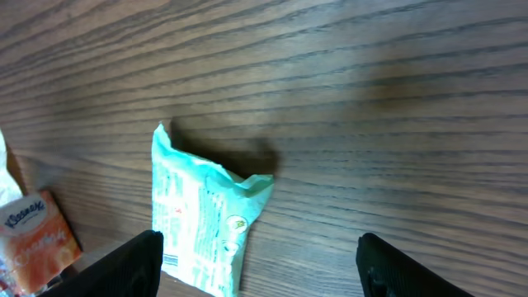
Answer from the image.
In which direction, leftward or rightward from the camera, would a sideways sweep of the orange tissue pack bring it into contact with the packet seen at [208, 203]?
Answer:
rightward
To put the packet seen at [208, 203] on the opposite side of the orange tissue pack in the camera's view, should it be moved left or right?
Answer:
left
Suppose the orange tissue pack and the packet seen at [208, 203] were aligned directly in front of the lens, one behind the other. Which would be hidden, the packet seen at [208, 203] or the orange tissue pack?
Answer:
the orange tissue pack
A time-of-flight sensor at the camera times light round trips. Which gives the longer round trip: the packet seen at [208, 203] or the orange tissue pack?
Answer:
the orange tissue pack
